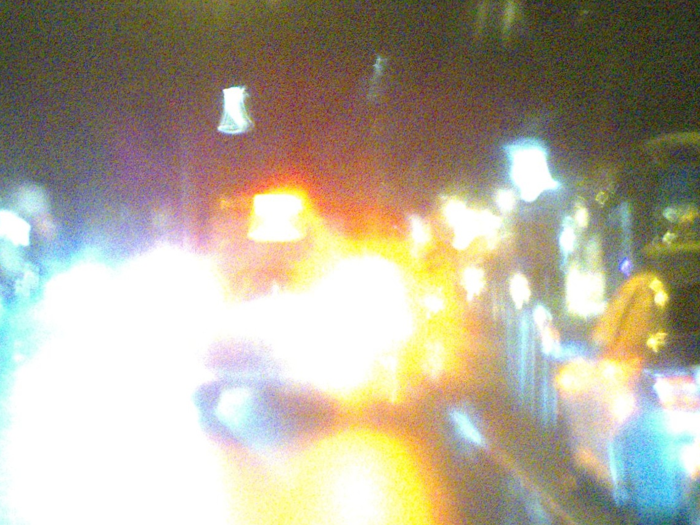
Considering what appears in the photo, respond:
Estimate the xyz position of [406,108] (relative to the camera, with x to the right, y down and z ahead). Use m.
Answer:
(1.72, -4.60, 63.78)

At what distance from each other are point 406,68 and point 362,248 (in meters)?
44.8

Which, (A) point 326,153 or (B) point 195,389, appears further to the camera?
(A) point 326,153

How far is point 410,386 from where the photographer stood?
18297 millimetres

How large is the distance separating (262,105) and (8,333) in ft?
91.4

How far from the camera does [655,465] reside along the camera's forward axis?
32.0 ft

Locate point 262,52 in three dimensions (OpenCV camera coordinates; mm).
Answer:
(-2587, -6177, 62636)

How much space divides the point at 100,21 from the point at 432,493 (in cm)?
4966

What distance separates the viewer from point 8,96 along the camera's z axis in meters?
63.8

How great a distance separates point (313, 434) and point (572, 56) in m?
28.8

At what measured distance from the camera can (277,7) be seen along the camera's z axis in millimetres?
64917

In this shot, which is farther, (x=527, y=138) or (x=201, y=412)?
(x=527, y=138)

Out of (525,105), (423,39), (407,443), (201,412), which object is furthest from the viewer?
(423,39)

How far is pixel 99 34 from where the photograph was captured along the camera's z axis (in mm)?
61868

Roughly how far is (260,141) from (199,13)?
5.64 m

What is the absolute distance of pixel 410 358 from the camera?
18286 mm

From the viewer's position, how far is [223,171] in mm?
60934

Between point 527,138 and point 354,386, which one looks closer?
point 354,386

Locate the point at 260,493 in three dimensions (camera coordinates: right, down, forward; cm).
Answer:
(-56, 143, 1318)

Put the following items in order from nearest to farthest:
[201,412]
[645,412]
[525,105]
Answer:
[645,412], [201,412], [525,105]

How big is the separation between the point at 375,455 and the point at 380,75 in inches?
1858

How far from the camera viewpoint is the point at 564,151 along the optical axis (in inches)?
2039

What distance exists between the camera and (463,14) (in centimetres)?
6198
